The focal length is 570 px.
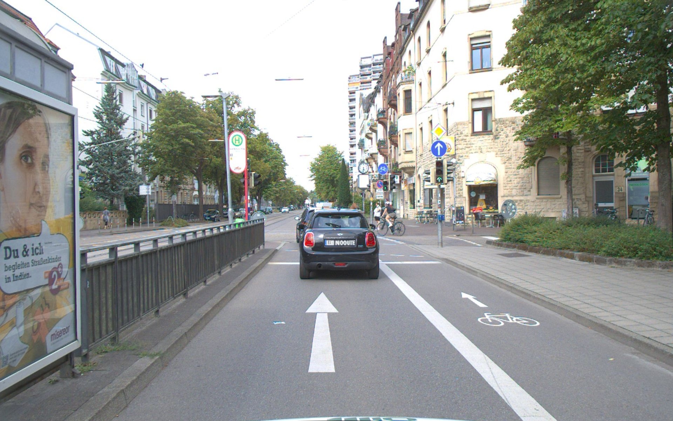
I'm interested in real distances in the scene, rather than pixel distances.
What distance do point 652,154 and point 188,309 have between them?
12941mm

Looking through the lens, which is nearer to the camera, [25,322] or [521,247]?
[25,322]

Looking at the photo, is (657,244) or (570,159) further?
(570,159)

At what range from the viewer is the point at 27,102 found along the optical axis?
12.5 ft

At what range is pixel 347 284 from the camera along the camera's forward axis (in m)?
10.9

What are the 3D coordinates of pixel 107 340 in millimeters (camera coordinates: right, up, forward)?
(-2186, -1186, 5276)

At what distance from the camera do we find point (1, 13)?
385 cm

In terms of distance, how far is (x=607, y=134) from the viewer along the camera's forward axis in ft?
48.9

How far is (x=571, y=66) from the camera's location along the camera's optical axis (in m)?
13.0

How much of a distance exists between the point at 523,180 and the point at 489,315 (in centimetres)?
2537

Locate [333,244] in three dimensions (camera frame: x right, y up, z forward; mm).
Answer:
(-168, -715, 11319)

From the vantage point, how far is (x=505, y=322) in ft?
24.3

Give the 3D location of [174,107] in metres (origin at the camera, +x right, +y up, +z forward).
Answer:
(-16.91, 9.58, 57.27)

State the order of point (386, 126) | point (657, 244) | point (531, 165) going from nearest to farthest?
point (657, 244), point (531, 165), point (386, 126)

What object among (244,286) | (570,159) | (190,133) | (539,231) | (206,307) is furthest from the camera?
(190,133)

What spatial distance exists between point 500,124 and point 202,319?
28.2 m

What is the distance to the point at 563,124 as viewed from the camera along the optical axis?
2587 centimetres

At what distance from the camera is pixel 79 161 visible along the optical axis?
454 centimetres

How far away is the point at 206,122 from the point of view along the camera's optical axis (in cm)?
5757

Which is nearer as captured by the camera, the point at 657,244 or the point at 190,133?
the point at 657,244

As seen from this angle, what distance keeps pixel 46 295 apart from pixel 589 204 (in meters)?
29.9

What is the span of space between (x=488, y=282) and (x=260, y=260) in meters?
5.87

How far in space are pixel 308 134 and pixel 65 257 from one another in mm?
59048
